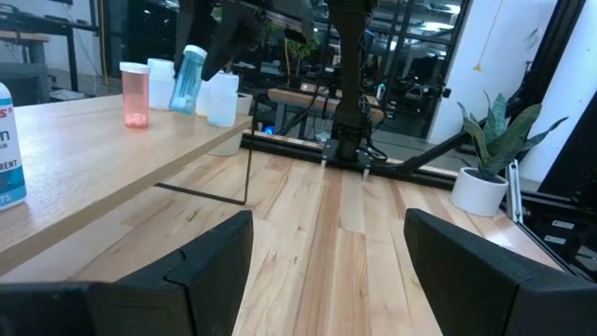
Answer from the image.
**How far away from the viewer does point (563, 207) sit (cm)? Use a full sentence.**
Looking through the camera, point (563, 207) is about 70.8 cm away.

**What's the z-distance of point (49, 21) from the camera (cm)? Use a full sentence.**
Point (49, 21) lies at roughly 297.0 cm from the camera.

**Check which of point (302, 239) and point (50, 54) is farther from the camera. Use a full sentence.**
Looking at point (302, 239) and point (50, 54), the one further back is point (50, 54).

